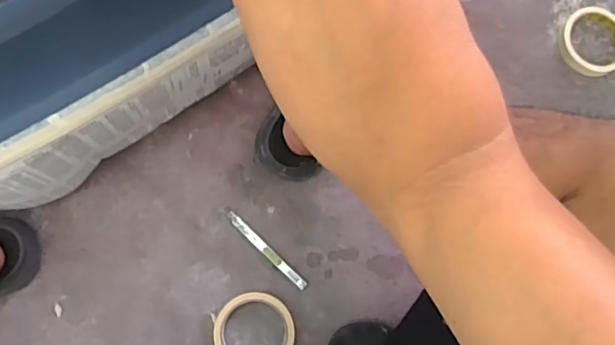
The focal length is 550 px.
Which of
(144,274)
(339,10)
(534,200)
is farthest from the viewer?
(144,274)

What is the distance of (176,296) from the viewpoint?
0.681 metres

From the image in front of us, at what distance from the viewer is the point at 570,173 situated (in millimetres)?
458

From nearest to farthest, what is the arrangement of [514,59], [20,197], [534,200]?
[534,200] < [20,197] < [514,59]

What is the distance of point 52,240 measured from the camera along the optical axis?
0.684 meters

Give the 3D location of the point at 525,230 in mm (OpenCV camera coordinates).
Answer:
(91, 24, 230)

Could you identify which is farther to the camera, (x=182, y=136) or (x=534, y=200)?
(x=182, y=136)

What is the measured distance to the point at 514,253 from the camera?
227 millimetres

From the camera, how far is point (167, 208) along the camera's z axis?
0.699 metres

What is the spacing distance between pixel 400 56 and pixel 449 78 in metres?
0.028

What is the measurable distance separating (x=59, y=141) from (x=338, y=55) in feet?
1.272

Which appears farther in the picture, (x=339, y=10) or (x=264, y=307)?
(x=264, y=307)

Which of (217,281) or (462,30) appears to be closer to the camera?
(462,30)

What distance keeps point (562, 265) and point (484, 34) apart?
0.647 metres

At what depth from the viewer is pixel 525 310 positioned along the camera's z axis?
0.219 metres

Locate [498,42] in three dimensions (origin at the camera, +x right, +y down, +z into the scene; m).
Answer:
(0.277, -0.188, 0.800)

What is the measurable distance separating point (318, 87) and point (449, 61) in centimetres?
6.0

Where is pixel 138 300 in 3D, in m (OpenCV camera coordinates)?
(-0.207, 0.157, 0.676)

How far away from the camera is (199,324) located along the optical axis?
0.677m

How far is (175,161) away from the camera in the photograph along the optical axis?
0.711m

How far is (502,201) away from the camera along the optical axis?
246 millimetres

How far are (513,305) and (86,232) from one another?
23.15 inches

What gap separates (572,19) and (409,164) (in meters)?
0.648
